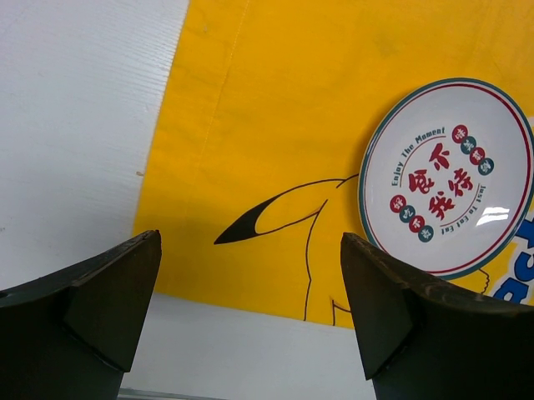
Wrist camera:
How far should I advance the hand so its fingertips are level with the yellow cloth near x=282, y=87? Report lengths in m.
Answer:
The remaining forward travel before the fingers are even with the yellow cloth is 0.178 metres.
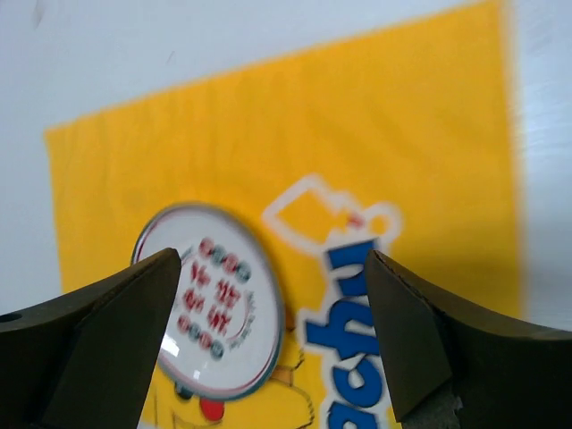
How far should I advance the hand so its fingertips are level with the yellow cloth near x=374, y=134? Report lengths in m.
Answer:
The remaining forward travel before the fingers are even with the yellow cloth is 0.137 metres.
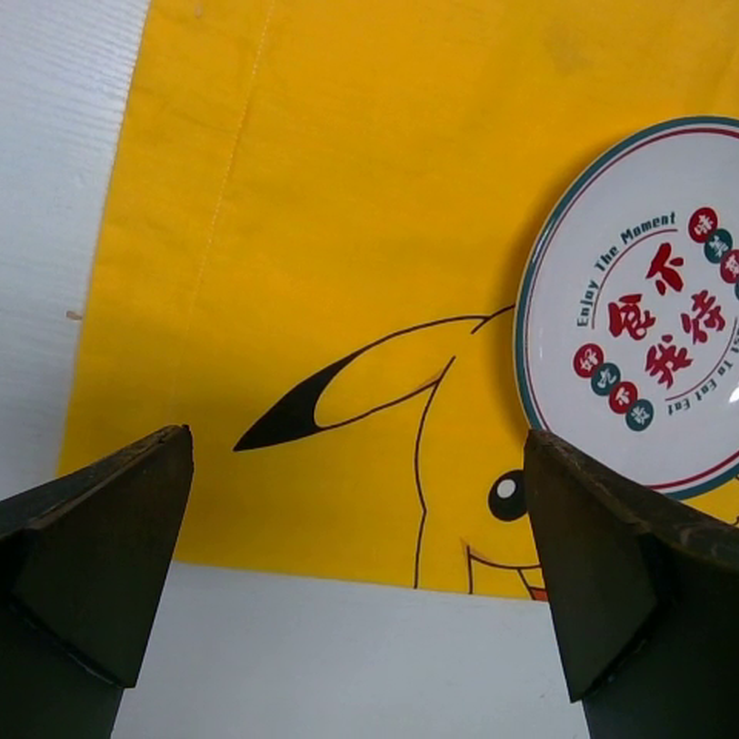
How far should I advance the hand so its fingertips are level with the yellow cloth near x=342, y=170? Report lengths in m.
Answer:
The remaining forward travel before the fingers are even with the yellow cloth is 0.154 metres.
